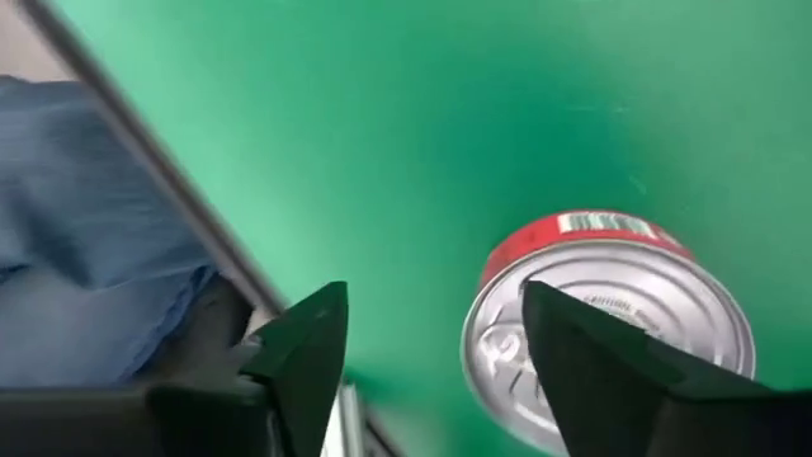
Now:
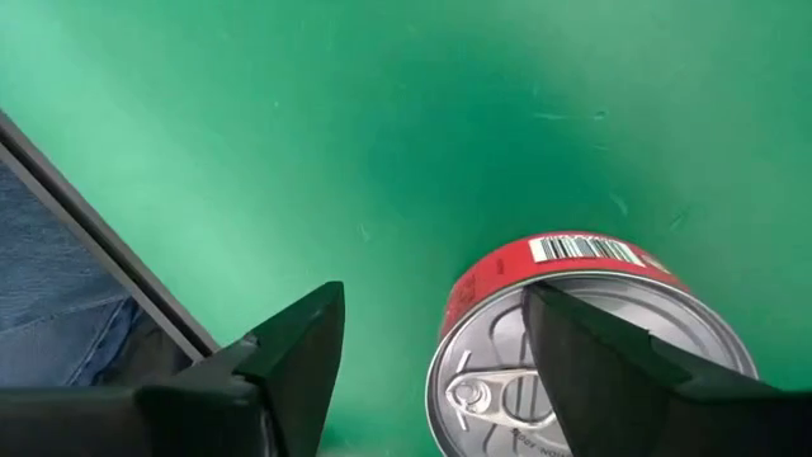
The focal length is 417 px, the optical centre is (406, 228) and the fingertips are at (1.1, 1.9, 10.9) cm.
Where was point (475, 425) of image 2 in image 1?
[503, 371]
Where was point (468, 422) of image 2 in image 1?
[498, 368]
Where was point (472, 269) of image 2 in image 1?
[507, 238]
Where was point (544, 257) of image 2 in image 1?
[570, 228]
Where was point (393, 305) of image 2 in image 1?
[439, 266]
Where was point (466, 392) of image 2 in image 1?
[497, 342]
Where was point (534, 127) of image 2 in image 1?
[565, 119]
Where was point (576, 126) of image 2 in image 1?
[601, 118]
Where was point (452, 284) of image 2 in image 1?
[490, 249]
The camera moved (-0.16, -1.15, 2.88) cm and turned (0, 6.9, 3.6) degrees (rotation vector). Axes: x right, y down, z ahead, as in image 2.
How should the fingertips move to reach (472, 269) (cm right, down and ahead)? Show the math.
Match in image 1: (507, 238)
Lens distortion: small
Without the rotation = (507, 238) rotated by (0, -6.9, -3.6) degrees = (456, 233)
Parallax in y = 233 - 269 = -36 px
Pixels from centre = 233 - 228 = 5 px
Depth = (focal length × move down - pixels from centre × move ahead) / parallax = (417 × (-1.15) - 5 × 2.88) / (-36) = (-479.55 - 14.4) / (-36) = -493.95 / (-36) = 13.7 cm
Right of the camera = (x - centre x) × depth / focal length = (472 - 406) × 13.7 / 417 = 2.2 cm
Down from the camera = (y - centre y) × depth / focal length = (269 - 228) × 13.7 / 417 = 1.3 cm
Offset = (right, down, depth) - fingertips = (2.2, 1.3, 13.7) - (1.1, 1.9, 10.9) = (1.1, -0.6, 2.8) cm
Would the fingertips close on that exact spot? no
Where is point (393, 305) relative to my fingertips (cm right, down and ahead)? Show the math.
Match in image 1: (439, 266)
Lens distortion: small
Without the rotation = (439, 266) rotated by (0, -6.9, -3.6) degrees = (391, 265)
Parallax in y = 265 - 305 = -40 px
Pixels from centre = 265 - 228 = 37 px
Depth = (focal length × move down - pixels from centre × move ahead) / parallax = (417 × (-1.15) - 37 × 2.88) / (-40) = (-479.55 - 106.56) / (-40) = -586.11 / (-40) = 14.7 cm
Right of the camera = (x - centre x) × depth / focal length = (393 - 406) × 14.7 / 417 = -0.5 cm
Down from the camera = (y - centre y) × depth / focal length = (305 - 228) × 14.7 / 417 = 2.7 cm
Offset = (right, down, depth) - fingertips = (-0.5, 2.7, 14.7) - (1.1, 1.9, 10.9) = (-1.6, 0.8, 3.8) cm
Would the fingertips close on that exact spot? no
